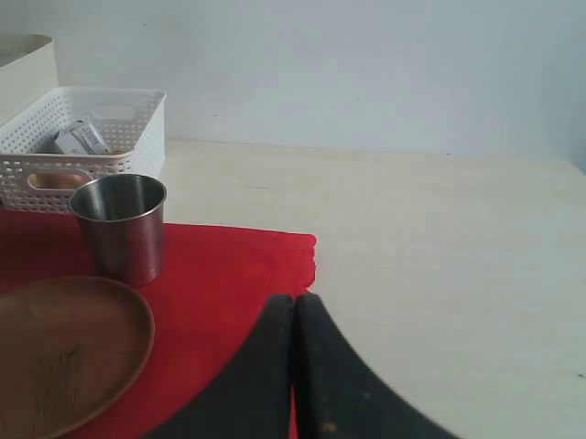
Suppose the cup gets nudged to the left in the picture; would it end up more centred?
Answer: no
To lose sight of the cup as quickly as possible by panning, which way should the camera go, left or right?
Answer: right
